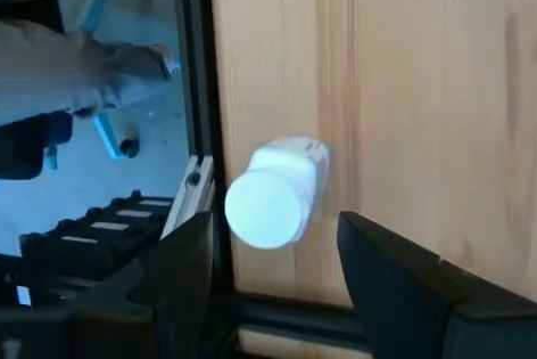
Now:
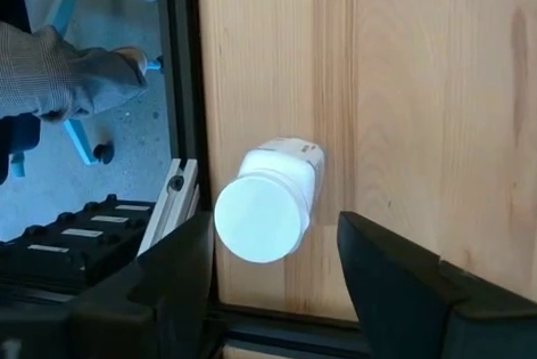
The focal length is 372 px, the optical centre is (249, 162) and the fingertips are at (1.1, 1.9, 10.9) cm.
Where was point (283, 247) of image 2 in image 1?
[286, 235]
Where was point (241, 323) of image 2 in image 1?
[255, 309]
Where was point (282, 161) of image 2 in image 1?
[286, 157]
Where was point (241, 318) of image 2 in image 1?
[255, 304]
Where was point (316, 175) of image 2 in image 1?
[318, 171]
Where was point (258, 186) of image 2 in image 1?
[264, 181]
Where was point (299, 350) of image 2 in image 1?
[311, 334]
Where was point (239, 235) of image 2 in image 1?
[247, 226]
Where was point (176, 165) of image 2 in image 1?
[194, 162]
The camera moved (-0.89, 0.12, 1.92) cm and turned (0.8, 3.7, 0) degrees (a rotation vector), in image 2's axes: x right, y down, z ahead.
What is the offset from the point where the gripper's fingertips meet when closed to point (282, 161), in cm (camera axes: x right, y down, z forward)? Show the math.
Same point in image 1: (286, 157)
Lens distortion: small
Corrected for the turn = (286, 157) rotated by (-0.8, -3.7, 0) degrees = (262, 162)
Shift in x = 262 - 282 = -20 px
Pixels from centre = 262 - 249 = 13 px
Depth = (focal length * move right - pixels from centre * move ahead) / shift = (372 * (-0.89) - 13 * 1.92) / (-20) = (-331.08 - 24.96) / (-20) = -356.04 / (-20) = 17.8 cm
Right of the camera = (x - centre x) * depth / focal length = (282 - 249) * 17.8 / 372 = 1.6 cm
Down from the camera = (y - centre y) * depth / focal length = (161 - 162) * 17.8 / 372 = 0.0 cm
Offset = (right, down, depth) - fingertips = (1.6, 0.0, 17.8) - (1.1, 1.9, 10.9) = (0.5, -1.9, 6.9) cm
Is that point where the fingertips would close? no
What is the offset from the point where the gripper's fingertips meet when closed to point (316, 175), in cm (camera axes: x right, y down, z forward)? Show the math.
Same point in image 1: (318, 171)
Lens distortion: small
Corrected for the turn = (318, 171) rotated by (-0.8, -3.7, 0) degrees = (293, 176)
Shift in x = 293 - 316 = -23 px
Pixels from centre = 293 - 249 = 44 px
Depth = (focal length * move right - pixels from centre * move ahead) / shift = (372 * (-0.89) - 44 * 1.92) / (-23) = (-331.08 - 84.48) / (-23) = -415.56 / (-23) = 18.1 cm
Right of the camera = (x - centre x) * depth / focal length = (316 - 249) * 18.1 / 372 = 3.3 cm
Down from the camera = (y - centre y) * depth / focal length = (175 - 162) * 18.1 / 372 = 0.6 cm
Offset = (right, down, depth) - fingertips = (3.3, 0.6, 18.1) - (1.1, 1.9, 10.9) = (2.2, -1.3, 7.2) cm
Is that point where the fingertips would close? no
